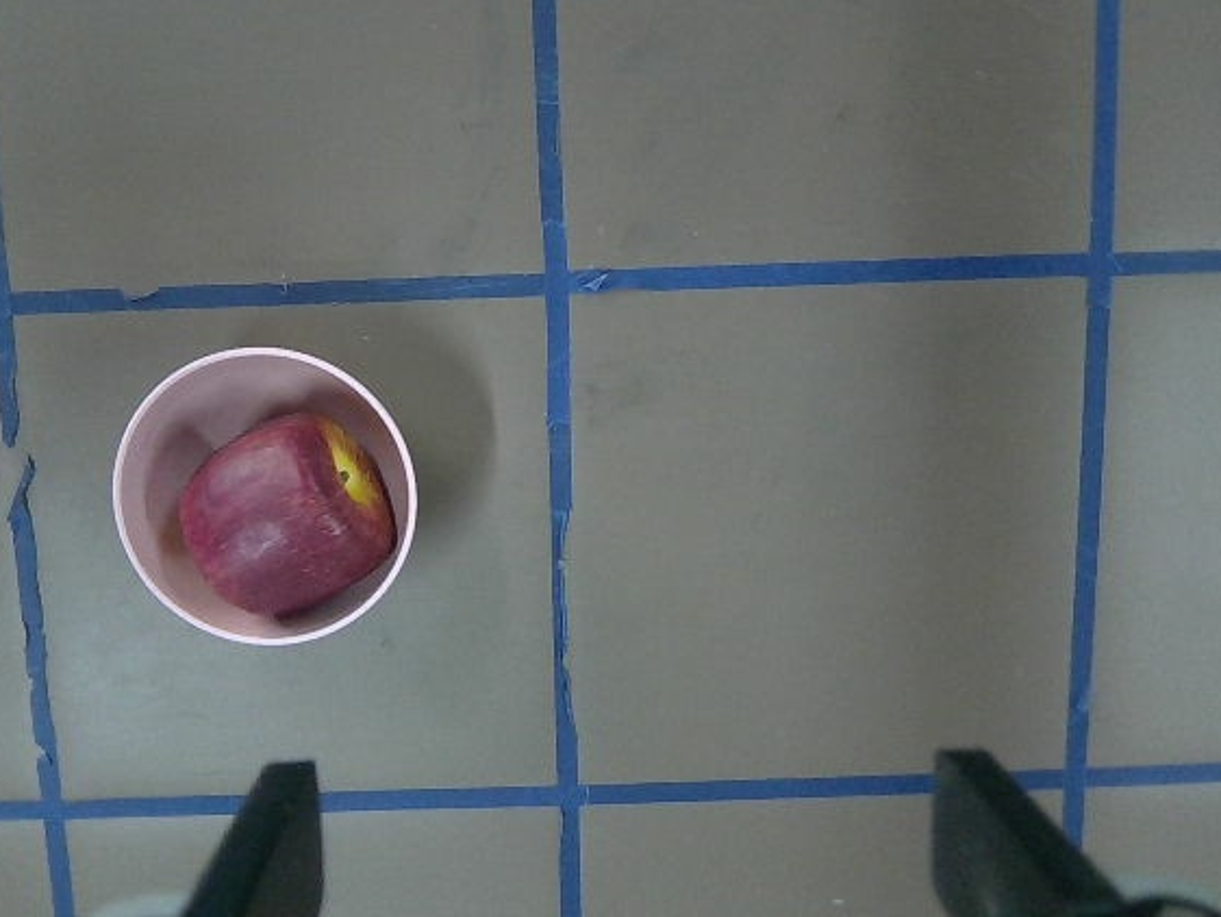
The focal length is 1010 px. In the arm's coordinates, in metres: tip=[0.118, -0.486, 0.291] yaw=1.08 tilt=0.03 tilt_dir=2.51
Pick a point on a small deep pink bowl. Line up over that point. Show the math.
Small deep pink bowl: at (224, 392)
Spot straight below the gripper: (576, 497)
Offset right in the picture ~ -0.149 m
Offset up in the picture ~ 0.051 m
Picture right, in the arm's axes = (cos(yaw), sin(yaw)) = (cos(1.08), sin(1.08)) = (0.471, 0.882)
Picture up, in the arm's axes = (-sin(yaw), cos(yaw)) = (-0.882, 0.471)
Move = offset right * picture right + offset up * picture up = -0.149 * (0.471, 0.882) + 0.051 * (-0.882, 0.471) = (-0.115, -0.107) m
New position = tip + move = (0.118, -0.486) + (-0.115, -0.107) = (0.003, -0.593) m
Distance to move = sqrt((-0.115)**2 + (-0.107)**2) = 0.157 m
Lined up before moving (within 0.02 m)? 0.157 >= 0.02, so no
